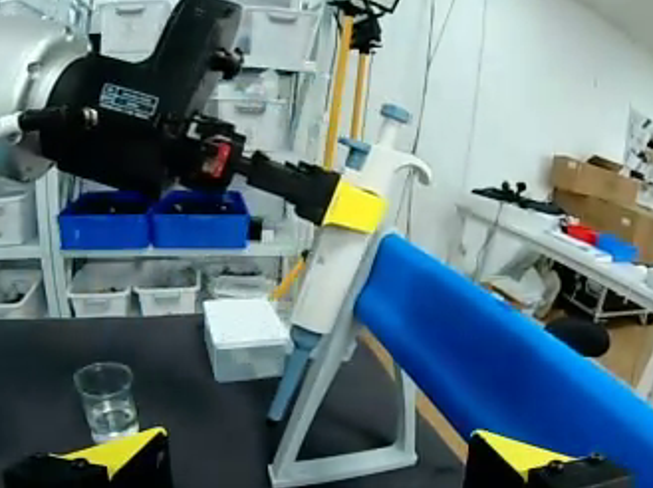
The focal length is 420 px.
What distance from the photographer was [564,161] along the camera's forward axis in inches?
107.91

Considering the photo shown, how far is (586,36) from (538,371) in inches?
151.37

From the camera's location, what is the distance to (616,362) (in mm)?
2185

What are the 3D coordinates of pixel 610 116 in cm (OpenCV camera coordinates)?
(258.0, -124.9, 307.3)

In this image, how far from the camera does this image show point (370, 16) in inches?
66.79

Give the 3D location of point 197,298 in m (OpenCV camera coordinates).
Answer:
(-0.625, 0.256, 1.949)

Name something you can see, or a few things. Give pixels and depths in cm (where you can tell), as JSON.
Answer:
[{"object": "beaker", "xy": [106, 397]}, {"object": "pipette", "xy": [378, 159], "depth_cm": 24.1}, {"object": "tip box", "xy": [245, 338], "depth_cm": 54.2}, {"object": "grey stand", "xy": [334, 423], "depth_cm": 47.9}]

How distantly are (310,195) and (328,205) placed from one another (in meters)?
0.01

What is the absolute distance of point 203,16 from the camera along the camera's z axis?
0.594 ft

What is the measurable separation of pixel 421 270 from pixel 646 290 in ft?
5.17

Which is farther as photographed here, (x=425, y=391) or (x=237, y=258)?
(x=237, y=258)

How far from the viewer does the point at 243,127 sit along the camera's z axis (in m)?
1.67

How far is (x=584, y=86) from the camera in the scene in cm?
288.5

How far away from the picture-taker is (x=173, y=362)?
56.6 cm

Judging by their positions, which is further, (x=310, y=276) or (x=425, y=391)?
(x=310, y=276)

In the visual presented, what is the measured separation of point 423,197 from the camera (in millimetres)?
2712

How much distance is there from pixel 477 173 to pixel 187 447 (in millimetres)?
2771

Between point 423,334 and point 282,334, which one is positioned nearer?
point 423,334
